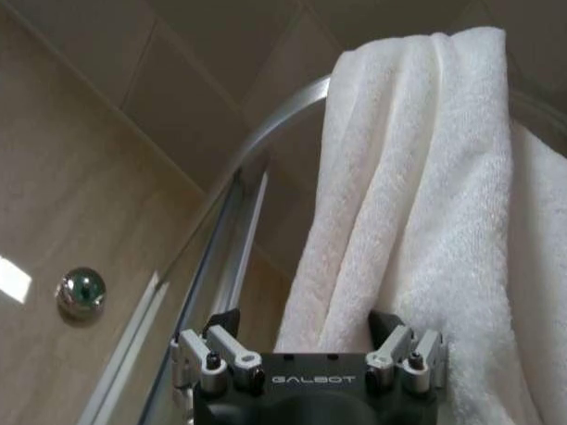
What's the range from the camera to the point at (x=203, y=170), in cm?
104.5 centimetres
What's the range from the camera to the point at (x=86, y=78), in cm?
96.3 centimetres
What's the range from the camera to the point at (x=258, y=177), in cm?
56.7 centimetres
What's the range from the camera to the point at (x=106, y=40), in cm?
90.2 centimetres
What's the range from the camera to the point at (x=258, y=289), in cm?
106.9 centimetres
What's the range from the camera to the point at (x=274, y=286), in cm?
112.5 centimetres
